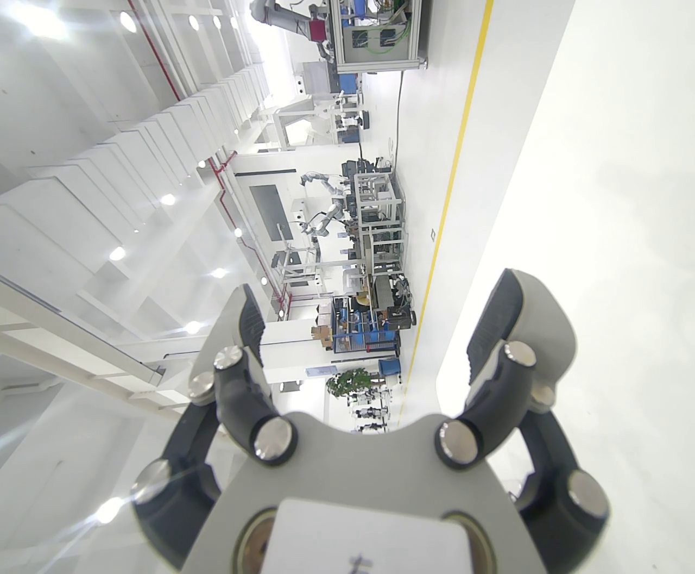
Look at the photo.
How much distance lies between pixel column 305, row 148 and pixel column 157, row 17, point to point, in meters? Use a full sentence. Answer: The actual distance between pixel column 305, row 148 and pixel column 157, row 17 is close to 3.20 m.
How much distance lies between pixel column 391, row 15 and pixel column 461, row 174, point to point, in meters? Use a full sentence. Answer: The actual distance between pixel column 391, row 15 and pixel column 461, row 174 is close to 1.71 m.
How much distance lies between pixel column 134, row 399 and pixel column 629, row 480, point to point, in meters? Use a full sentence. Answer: The actual distance between pixel column 134, row 399 and pixel column 629, row 480 is close to 7.00 m.
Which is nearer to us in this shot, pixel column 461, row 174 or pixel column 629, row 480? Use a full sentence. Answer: From the camera's viewpoint, the closer of pixel column 461, row 174 and pixel column 629, row 480 is pixel column 629, row 480.
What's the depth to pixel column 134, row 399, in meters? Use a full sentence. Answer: Pixel column 134, row 399 is at a depth of 4.72 m.
